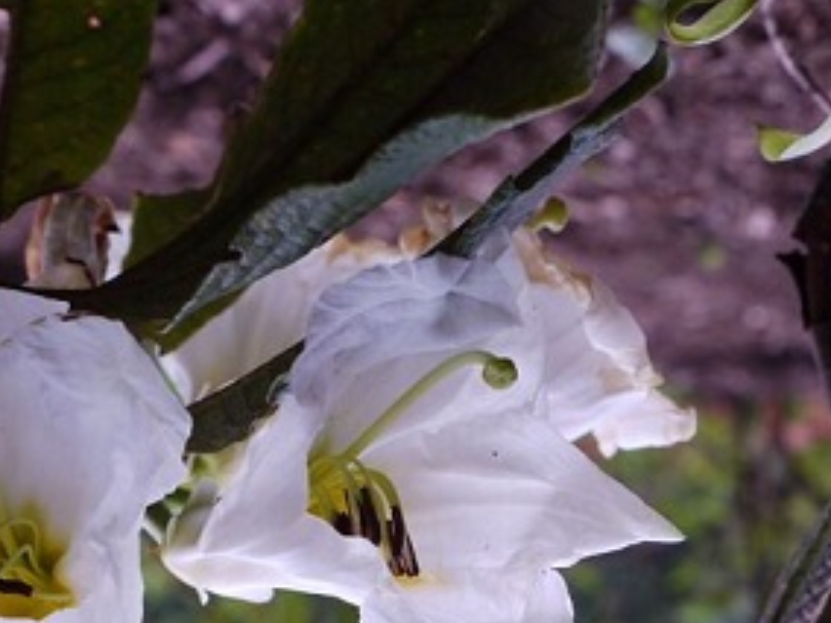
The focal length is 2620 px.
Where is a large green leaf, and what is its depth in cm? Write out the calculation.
Location: (463, 241)
Endpoints: (188, 446), (668, 71)
Span in pixels = sqrt((668 - 188)**2 + (446 - 71)**2) = 609 px
Real span ~ 12.4 cm
Distance = focal length * real span / span in pixels = 2620 * 12.4 / 609 = 53.3 cm
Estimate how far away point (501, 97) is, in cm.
55.5
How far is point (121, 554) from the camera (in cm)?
53.8
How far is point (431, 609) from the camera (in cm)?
56.2
